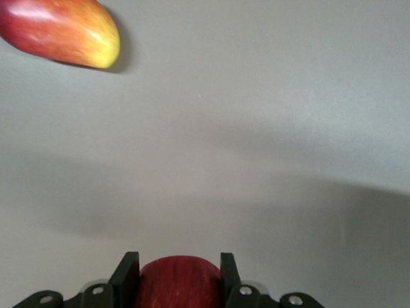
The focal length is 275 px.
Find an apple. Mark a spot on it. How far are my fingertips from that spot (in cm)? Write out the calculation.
Where the fingertips would meet: pixel (178, 276), depth ≈ 16.4 cm
Apple: pixel (176, 293), depth ≈ 12.1 cm
Forward = object depth - fingertip depth = 12.1 - 16.4 = -4.3 cm
Right of the fingertips ≈ 0.2 cm
Down from the fingertips ≈ -0.9 cm
Total distance = √(forward² + right² + down²) = √((-4.3)² + 0.2² + (-0.9)²) = 4.4 cm
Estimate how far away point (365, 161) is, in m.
0.326
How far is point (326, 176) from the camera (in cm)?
32.8
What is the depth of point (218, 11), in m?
0.276
